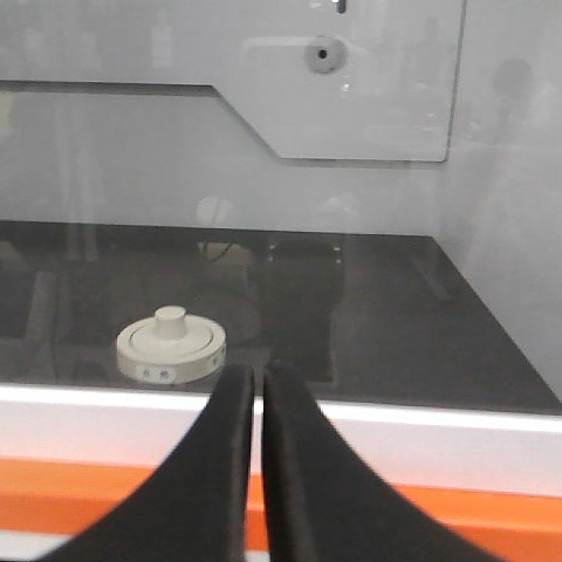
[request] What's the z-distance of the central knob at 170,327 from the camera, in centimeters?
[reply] 43.2cm.
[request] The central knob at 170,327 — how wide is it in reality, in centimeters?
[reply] 2.3cm.
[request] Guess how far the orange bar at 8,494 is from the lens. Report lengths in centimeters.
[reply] 26.9cm.
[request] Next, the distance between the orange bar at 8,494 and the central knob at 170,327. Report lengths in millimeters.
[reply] 180mm.
